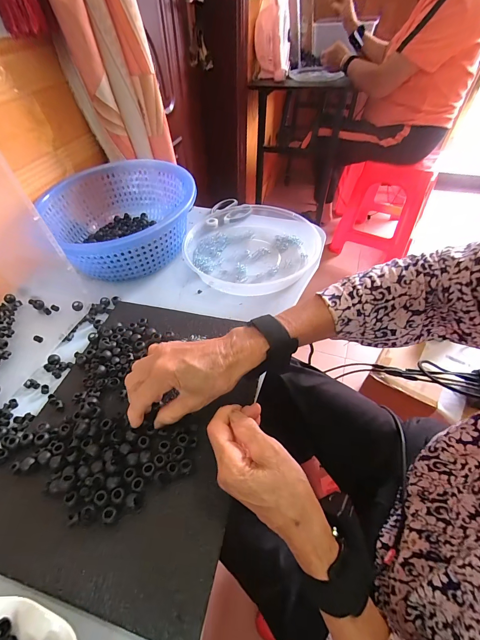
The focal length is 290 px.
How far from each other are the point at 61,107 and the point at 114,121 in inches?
3.63

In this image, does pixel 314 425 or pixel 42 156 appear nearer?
pixel 314 425

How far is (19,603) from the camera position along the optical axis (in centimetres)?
20.4

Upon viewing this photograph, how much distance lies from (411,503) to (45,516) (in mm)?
387

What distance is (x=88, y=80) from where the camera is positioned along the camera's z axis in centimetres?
49.9

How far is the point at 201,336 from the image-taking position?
0.407 metres

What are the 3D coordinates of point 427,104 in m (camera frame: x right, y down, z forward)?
(0.735, -0.846, 1.269)

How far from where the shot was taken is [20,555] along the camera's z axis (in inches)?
9.30

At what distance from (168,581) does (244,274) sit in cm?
41.2

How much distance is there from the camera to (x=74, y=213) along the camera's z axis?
22.68 inches

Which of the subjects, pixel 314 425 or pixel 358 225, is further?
pixel 358 225

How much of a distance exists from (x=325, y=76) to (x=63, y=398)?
68.85 inches

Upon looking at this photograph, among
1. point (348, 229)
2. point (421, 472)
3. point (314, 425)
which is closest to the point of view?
point (421, 472)

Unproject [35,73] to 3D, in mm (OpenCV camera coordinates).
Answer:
(-329, -389, 465)

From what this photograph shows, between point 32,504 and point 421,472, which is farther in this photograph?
point 421,472

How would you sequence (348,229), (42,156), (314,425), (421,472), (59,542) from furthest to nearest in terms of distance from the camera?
(348,229)
(42,156)
(314,425)
(421,472)
(59,542)

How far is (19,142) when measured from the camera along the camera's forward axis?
468mm

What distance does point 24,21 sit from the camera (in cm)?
41.1

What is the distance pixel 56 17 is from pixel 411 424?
823 millimetres

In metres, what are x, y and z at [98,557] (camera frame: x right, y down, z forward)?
(-0.125, 0.210, 0.238)

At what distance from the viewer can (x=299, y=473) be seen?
0.242 m

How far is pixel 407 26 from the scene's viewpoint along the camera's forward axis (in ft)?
3.995

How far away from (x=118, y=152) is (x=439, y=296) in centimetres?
62.1
